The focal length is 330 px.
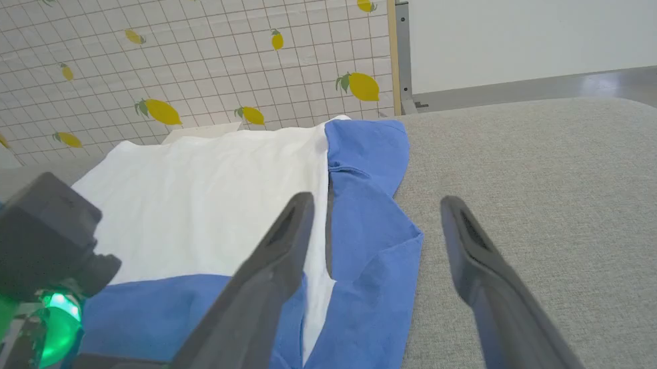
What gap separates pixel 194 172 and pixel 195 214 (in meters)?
0.084

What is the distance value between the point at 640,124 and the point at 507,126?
0.481 feet

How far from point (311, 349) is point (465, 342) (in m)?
0.093

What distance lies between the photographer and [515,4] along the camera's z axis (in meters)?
0.880

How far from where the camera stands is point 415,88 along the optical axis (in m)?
1.077

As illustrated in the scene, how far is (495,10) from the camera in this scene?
0.896 m

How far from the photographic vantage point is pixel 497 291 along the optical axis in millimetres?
70

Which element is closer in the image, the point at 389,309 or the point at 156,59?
the point at 389,309

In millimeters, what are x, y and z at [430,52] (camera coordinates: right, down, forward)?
(324, -417, 996)

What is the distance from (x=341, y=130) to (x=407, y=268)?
0.199 m

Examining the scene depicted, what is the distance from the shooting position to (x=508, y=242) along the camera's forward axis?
23.4 cm

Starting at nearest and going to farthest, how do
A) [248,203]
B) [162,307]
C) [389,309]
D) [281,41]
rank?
[389,309] < [162,307] < [248,203] < [281,41]

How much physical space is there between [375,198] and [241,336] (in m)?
0.221

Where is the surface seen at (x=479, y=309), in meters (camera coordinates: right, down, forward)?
(0.035, 0.029, 0.074)

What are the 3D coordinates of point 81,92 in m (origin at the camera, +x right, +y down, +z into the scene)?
(-0.706, -0.263, 0.992)

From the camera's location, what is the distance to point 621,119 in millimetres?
339

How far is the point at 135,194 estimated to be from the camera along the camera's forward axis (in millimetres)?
386

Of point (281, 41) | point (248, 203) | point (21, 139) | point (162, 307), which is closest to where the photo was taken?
point (162, 307)

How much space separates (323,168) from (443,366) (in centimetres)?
21.4

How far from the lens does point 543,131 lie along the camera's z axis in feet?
1.122

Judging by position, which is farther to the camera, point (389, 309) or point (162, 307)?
point (162, 307)

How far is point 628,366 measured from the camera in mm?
160
